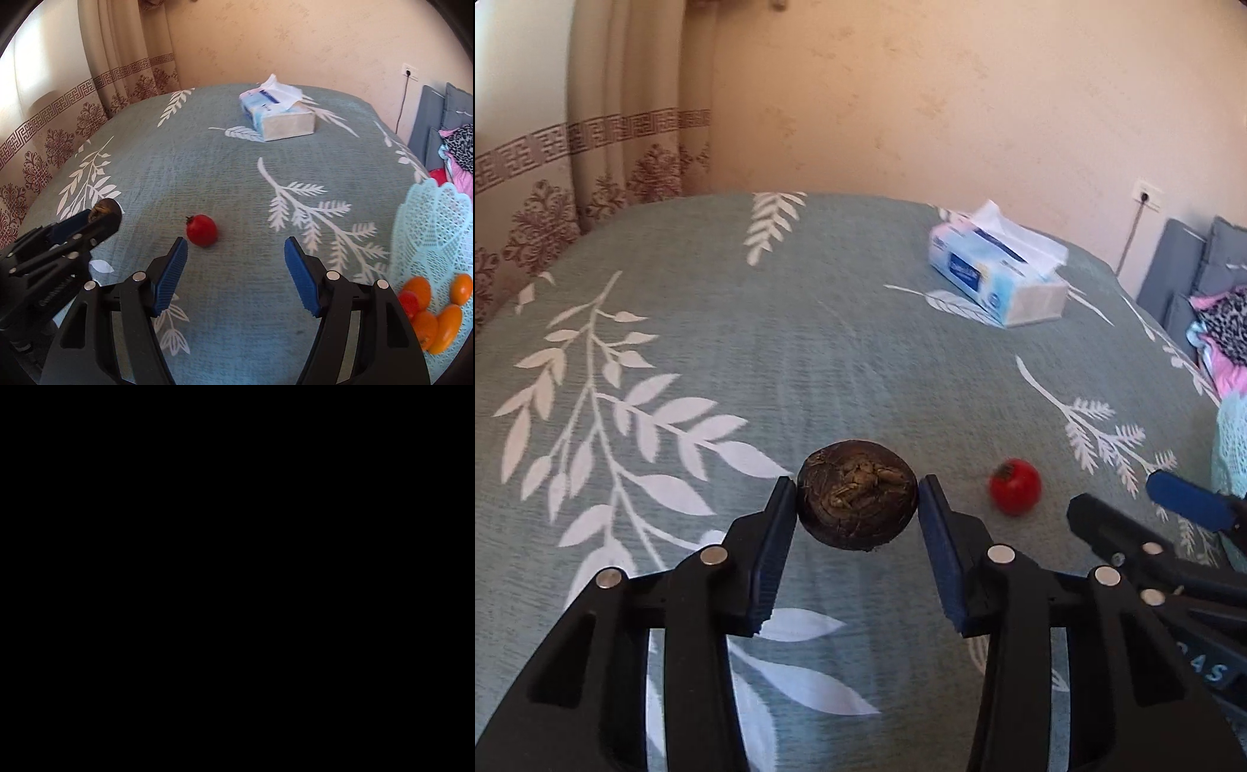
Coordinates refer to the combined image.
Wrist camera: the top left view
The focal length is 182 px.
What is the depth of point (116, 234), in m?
0.183
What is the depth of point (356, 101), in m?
0.335
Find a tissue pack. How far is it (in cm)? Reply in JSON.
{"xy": [275, 113], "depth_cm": 23.7}
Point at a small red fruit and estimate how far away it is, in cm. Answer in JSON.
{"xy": [202, 229], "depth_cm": 15.6}
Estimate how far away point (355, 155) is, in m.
0.230
